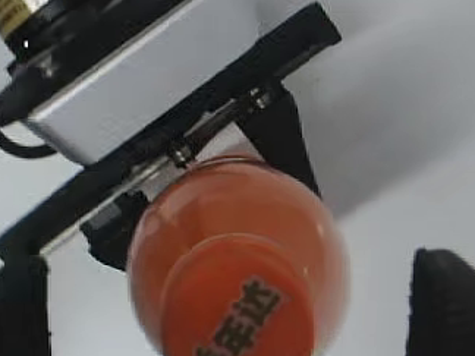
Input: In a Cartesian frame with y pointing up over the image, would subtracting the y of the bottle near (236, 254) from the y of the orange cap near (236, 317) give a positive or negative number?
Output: negative
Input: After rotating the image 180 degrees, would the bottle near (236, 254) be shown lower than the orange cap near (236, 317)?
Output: yes
